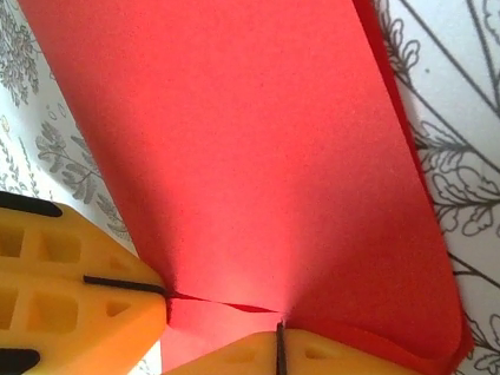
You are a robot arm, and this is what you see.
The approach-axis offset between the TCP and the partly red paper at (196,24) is 1.4 cm.
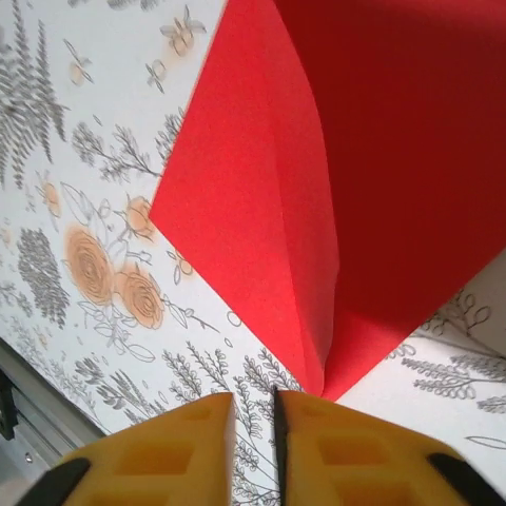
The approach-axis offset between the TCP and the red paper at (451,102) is 2.4 cm.
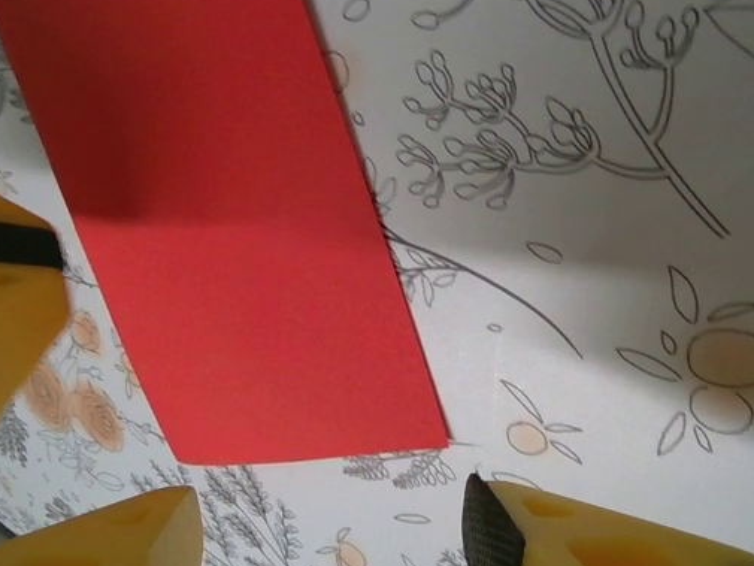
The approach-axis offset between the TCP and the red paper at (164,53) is 9.2 cm.
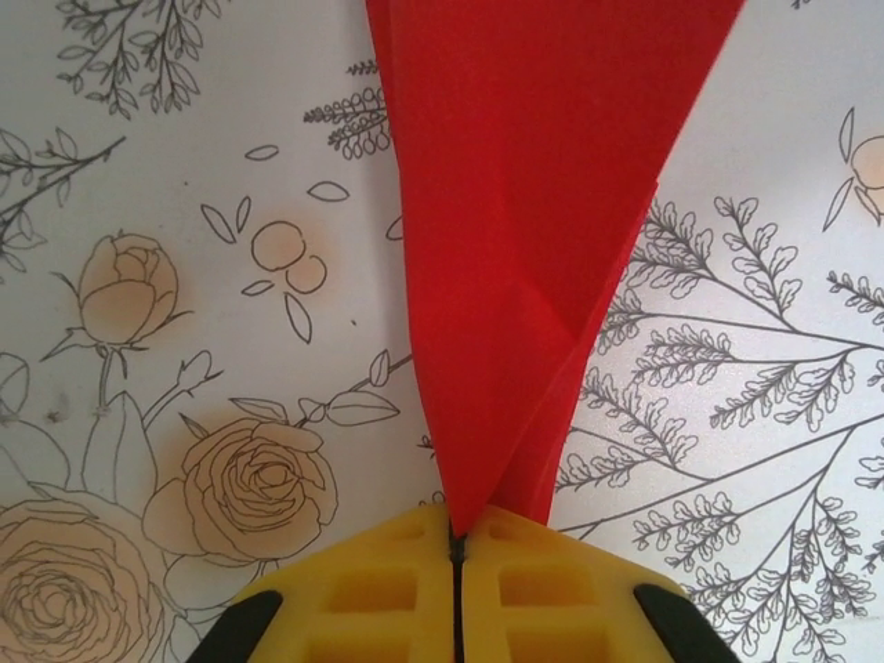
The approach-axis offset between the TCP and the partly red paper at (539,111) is 1.7 cm.
